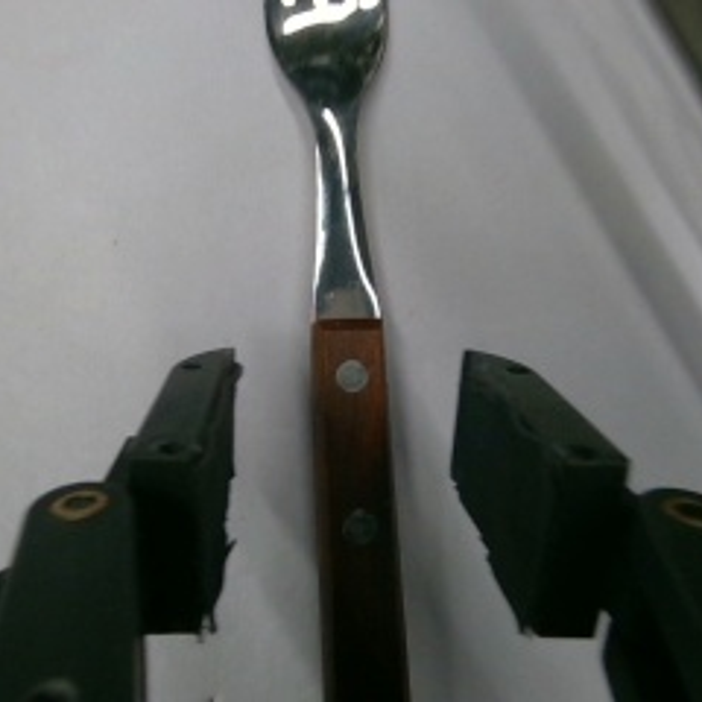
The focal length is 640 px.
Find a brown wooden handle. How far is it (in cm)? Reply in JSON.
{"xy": [358, 548], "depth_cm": 11.2}
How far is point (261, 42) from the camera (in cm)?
12.5
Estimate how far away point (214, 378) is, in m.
0.09
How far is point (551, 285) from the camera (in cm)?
12.3
